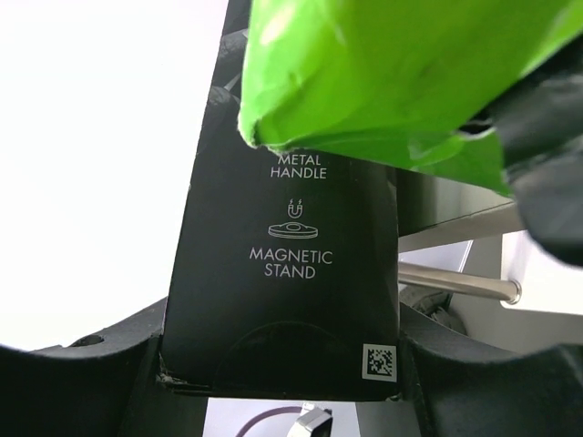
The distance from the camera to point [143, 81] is 0.595 metres.
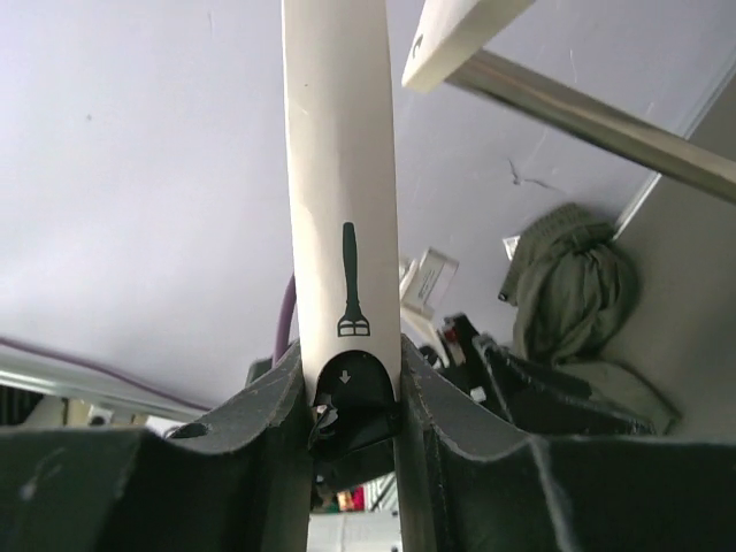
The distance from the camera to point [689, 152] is 0.286 metres.
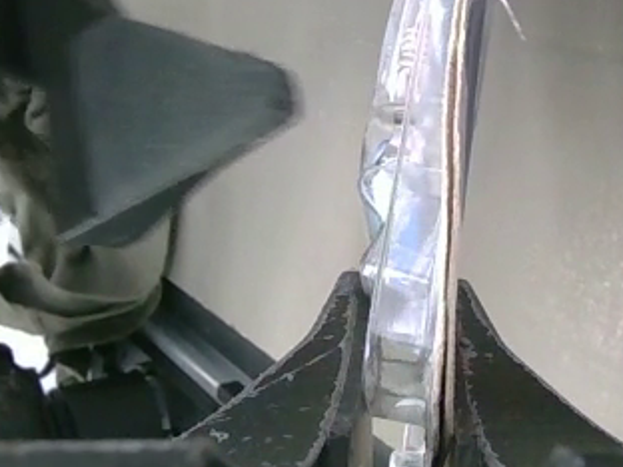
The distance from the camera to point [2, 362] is 0.455 metres.
